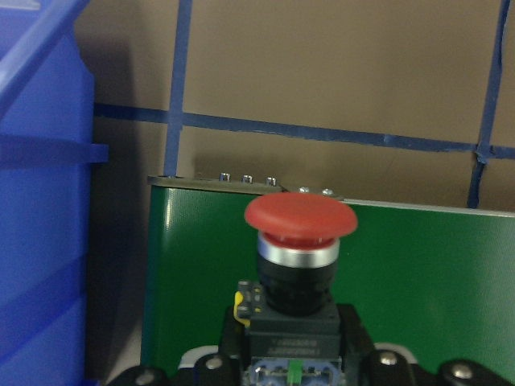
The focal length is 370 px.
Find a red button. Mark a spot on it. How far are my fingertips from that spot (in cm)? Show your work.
Where the fingertips would meet: at (288, 328), depth ≈ 16.0 cm
Red button: at (294, 220), depth ≈ 13.0 cm
Ahead = object depth − fingertip depth = 13.0 − 16.0 = -3.0 cm
Right of the fingertips ≈ 0.0 cm
Down from the fingertips ≈ -4.8 cm
Distance = √(ahead² + right² + down²) = √((-3.0)² + 0.0² + (-4.8)²) = 5.7 cm
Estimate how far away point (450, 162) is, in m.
0.296
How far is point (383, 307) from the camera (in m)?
0.234
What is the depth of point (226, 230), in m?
0.226
